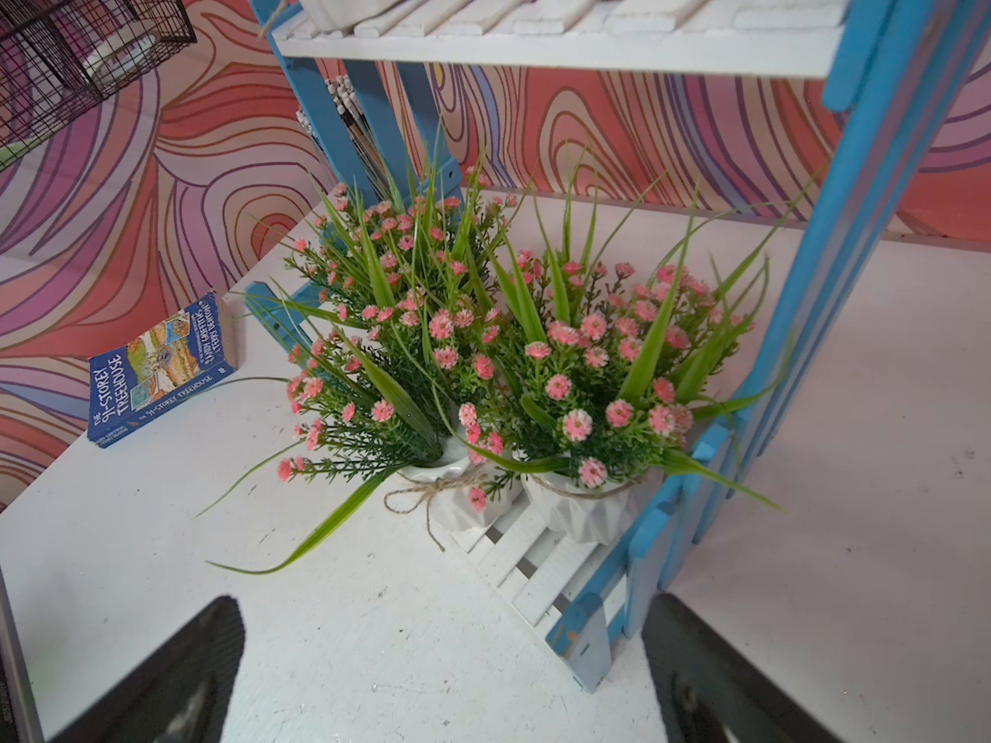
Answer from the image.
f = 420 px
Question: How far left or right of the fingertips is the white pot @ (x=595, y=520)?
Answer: right by 8.5 cm

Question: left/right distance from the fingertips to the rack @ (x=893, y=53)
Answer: right by 8.1 cm

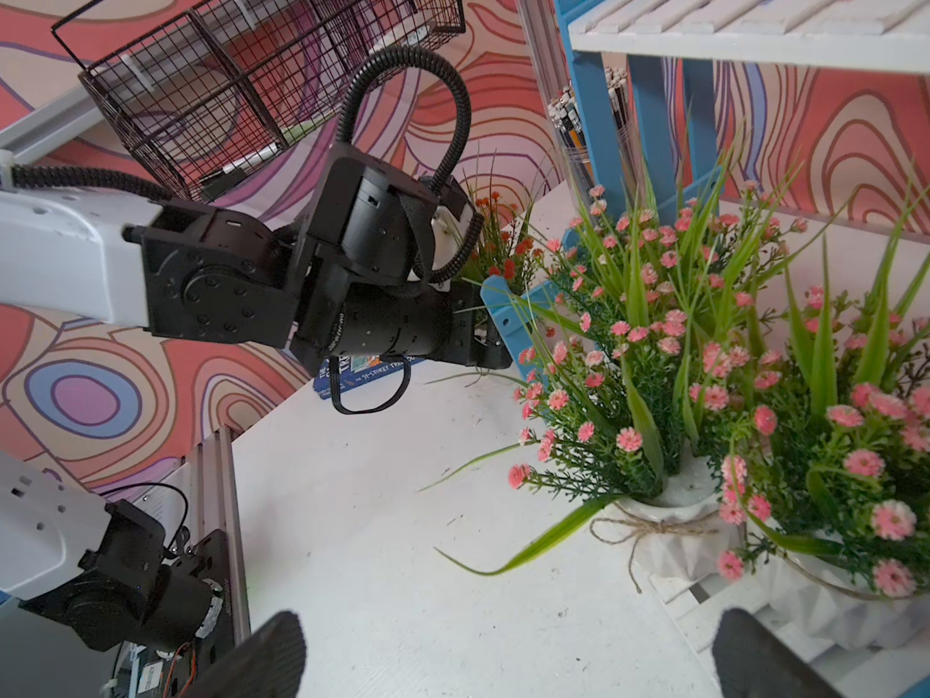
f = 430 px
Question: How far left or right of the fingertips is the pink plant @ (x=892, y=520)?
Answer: right by 11.8 cm

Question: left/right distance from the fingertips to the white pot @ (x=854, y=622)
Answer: right by 16.4 cm

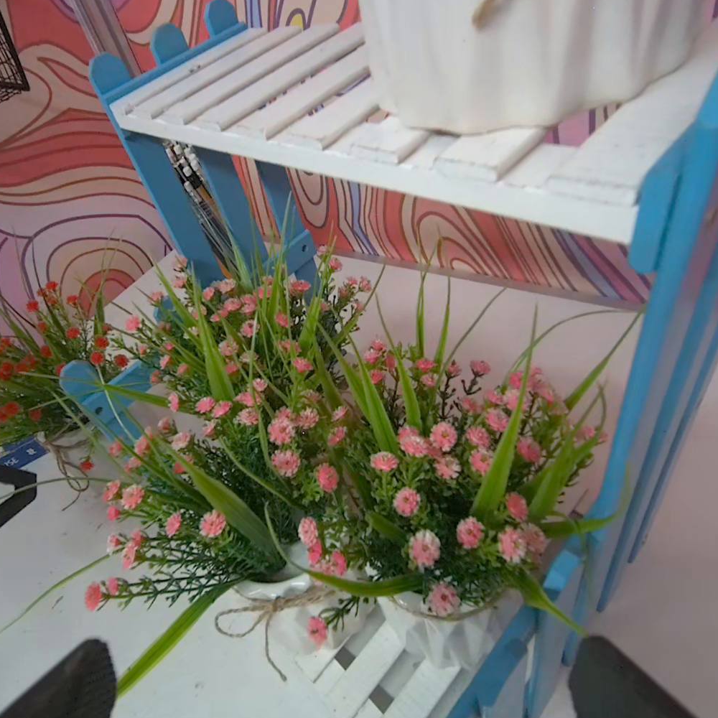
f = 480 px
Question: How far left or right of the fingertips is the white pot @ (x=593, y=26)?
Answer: right by 5.4 cm

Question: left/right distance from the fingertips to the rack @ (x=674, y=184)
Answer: right by 6.1 cm

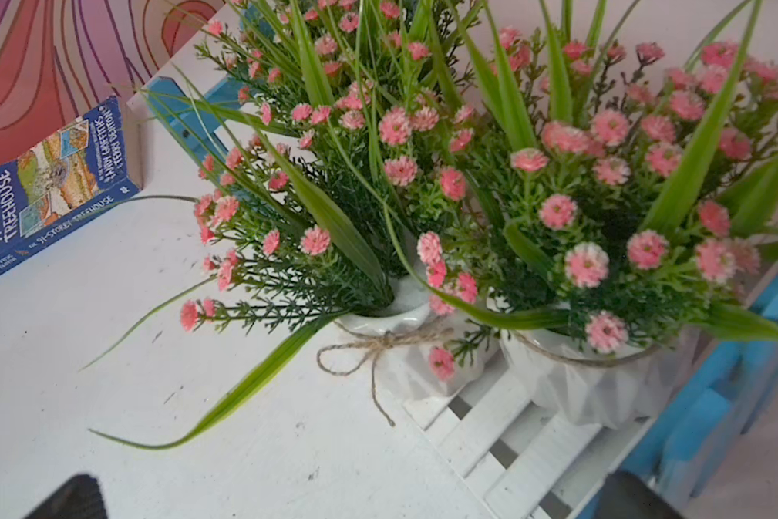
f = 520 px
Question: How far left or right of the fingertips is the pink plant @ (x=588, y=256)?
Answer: right by 6.3 cm

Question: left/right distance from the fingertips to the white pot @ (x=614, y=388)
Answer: right by 10.7 cm

